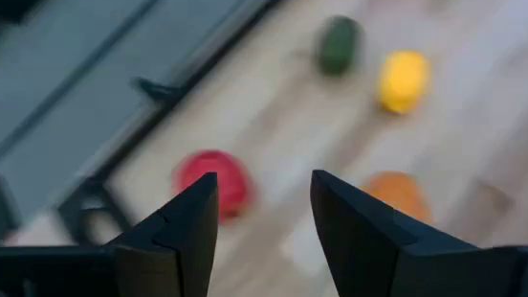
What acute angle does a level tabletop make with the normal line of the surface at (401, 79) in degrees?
81
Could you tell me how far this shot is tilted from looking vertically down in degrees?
23
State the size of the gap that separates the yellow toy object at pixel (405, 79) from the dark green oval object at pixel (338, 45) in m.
0.037
